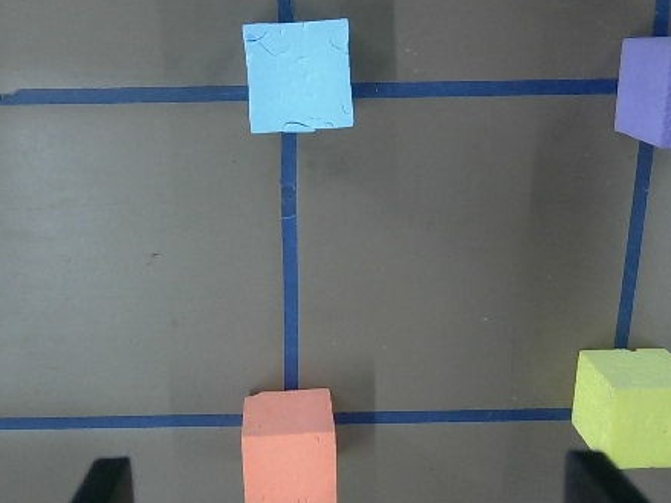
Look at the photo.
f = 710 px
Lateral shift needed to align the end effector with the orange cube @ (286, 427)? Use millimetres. Left: 16 mm
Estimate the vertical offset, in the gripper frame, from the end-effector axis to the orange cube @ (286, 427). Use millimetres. Down: 116 mm
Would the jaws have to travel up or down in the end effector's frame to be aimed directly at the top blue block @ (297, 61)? Up
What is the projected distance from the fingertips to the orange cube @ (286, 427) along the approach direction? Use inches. 11.6 in
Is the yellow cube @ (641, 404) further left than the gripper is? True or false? False
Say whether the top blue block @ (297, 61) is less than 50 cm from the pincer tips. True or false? True
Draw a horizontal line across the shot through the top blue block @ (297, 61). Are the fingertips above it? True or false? False
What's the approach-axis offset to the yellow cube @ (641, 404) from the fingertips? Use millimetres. 285 mm
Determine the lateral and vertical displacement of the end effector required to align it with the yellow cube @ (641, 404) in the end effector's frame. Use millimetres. Right: 210 mm and down: 96 mm
